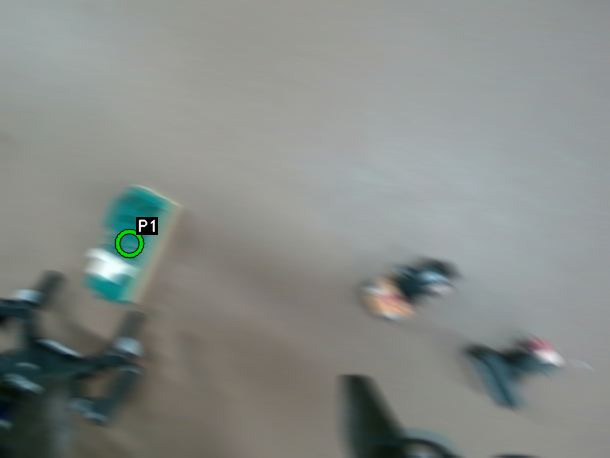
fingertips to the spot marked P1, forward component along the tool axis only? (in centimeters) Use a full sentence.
Counting only the direction the gripper points, the spot marked P1 is ahead of the jaw tips by 31.4 centimeters.
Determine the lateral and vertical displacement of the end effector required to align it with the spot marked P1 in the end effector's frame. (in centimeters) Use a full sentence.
Aligning the claw with the spot marked P1 in the tool frame takes 9.4 centimeters left and 0.0 centimeters up.
